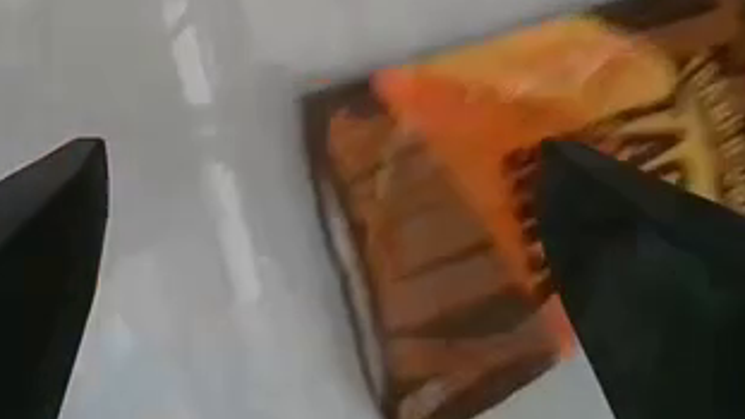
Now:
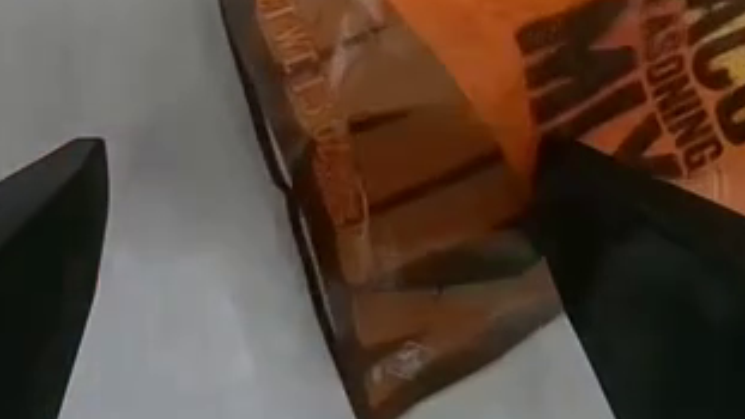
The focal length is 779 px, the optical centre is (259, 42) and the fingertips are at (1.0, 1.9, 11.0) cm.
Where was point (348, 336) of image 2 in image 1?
[384, 374]
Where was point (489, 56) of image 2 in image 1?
[486, 174]
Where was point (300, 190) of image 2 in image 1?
[364, 266]
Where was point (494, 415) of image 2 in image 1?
out of view
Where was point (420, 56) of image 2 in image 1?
[439, 171]
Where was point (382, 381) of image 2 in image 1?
[409, 413]
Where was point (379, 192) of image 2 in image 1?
[410, 264]
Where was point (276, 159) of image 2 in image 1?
[336, 247]
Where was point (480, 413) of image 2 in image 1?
out of view
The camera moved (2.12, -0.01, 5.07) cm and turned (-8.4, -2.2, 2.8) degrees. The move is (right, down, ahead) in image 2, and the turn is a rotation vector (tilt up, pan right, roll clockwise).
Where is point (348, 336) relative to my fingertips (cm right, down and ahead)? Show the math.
Match in image 1: (384, 374)
Lens distortion: small
With the camera's turn undone = (384, 374) rotated by (8.4, 2.2, -2.8) degrees = (421, 241)
Shift in y = 241 - 336 = -95 px
Pixels from centre = 241 - 42 = 199 px
Depth = (focal length * move down - pixels from centre * move ahead) / shift = (779 * (-0.01) - 199 * 5.07) / (-95) = (-7.79 - 1008.93) / (-95) = -1016.72 / (-95) = 10.7 cm
Right of the camera = (x - centre x) * depth / focal length = (348 - 259) * 10.7 / 779 = 1.2 cm
Down from the camera = (y - centre y) * depth / focal length = (336 - 42) * 10.7 / 779 = 4.0 cm
Offset = (right, down, depth) - fingertips = (1.2, 4.0, 10.7) - (1.0, 1.9, 11.0) = (0.2, 2.1, -0.3) cm
Between the fingers? no
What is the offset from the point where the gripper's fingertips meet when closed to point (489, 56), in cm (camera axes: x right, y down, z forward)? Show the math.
Match in image 1: (486, 174)
Lens distortion: small
With the camera's turn undone = (486, 174) rotated by (8.4, 2.2, -2.8) degrees = (519, 48)
Shift in x = 519 - 489 = 30 px
Pixels from centre = 519 - 259 = 260 px
Depth = (focal length * move right - pixels from centre * move ahead) / shift = (779 * 2.12 - 260 * 5.07) / 30 = (1651.48 - 1318.2) / 30 = 333.28 / 30 = 11.1 cm
Right of the camera = (x - centre x) * depth / focal length = (489 - 259) * 11.1 / 779 = 3.3 cm
Down from the camera = (y - centre y) * depth / focal length = (56 - 42) * 11.1 / 779 = 0.2 cm
Offset = (right, down, depth) - fingertips = (3.3, 0.2, 11.1) - (1.0, 1.9, 11.0) = (2.3, -1.7, 0.1) cm
Between the fingers? maybe
